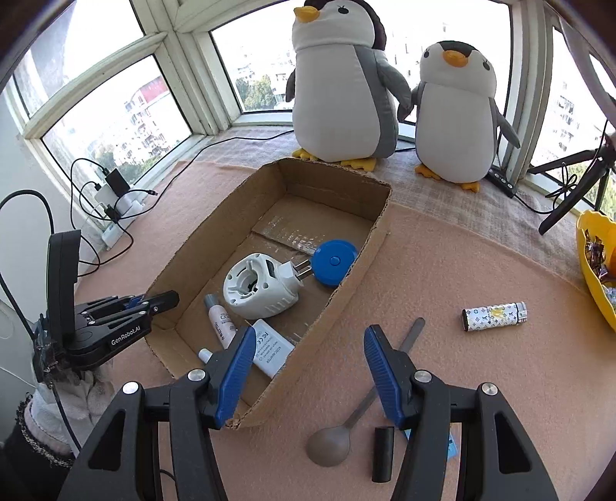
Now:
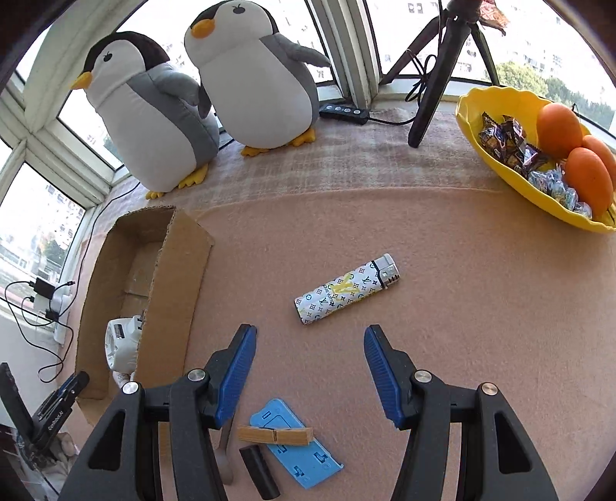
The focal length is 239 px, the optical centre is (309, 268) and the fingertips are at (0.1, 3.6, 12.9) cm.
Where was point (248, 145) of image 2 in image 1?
[426, 166]
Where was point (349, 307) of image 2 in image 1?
[495, 328]
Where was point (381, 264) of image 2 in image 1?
[519, 307]
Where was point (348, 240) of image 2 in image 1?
[498, 281]
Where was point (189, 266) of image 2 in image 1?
[375, 241]
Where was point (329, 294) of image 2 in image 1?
[489, 315]
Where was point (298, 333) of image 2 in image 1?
[457, 336]
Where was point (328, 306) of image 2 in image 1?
[487, 323]
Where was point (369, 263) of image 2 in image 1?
[513, 303]
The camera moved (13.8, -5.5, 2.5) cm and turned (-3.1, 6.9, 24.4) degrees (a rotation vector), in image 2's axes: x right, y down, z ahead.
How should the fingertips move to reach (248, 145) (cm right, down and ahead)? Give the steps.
Match in image 1: (426, 166)
Lens distortion: too large to triangulate
Estimated depth ≈ 27.3 cm
Right of the camera ≈ -7.9 cm
Down from the camera ≈ -15.9 cm
From the fingertips = (right, down, depth) − fingertips = (-7.9, -15.9, 27.3) − (0.1, 3.6, 12.9) = (-8.0, -19.5, 14.4) cm
Would closing now pinch that exact spot? no
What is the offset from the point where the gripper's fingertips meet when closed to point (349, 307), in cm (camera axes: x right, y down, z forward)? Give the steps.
Match in image 1: (495, 328)
Lens distortion: too large to triangulate
Estimated depth ≈ 17.6 cm
Right of the camera = (x − centre x) × depth / focal length = (349 − 309) × 17.6 / 239 = 2.9 cm
Down from the camera = (y − centre y) × depth / focal length = (307 − 268) × 17.6 / 239 = 2.9 cm
From the fingertips = (right, down, depth) − fingertips = (2.9, 2.9, 17.6) − (0.1, 3.6, 12.9) = (2.8, -0.7, 4.7) cm
Would closing now pinch that exact spot? no
